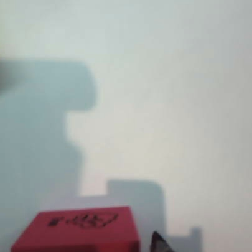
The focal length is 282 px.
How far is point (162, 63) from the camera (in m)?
0.155
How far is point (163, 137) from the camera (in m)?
0.156
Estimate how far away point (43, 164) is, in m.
0.159
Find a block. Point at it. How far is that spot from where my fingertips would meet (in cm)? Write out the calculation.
Where the fingertips would meet: at (62, 242), depth ≈ 9.5 cm
Block: at (77, 242), depth ≈ 11.0 cm
Forward = object depth - fingertip depth = 11.0 - 9.5 = 1.5 cm
Right of the fingertips ≈ 0.4 cm
Down from the fingertips ≈ 0.6 cm
Total distance = √(forward² + right² + down²) = √(1.5² + 0.4² + 0.6²) = 1.7 cm
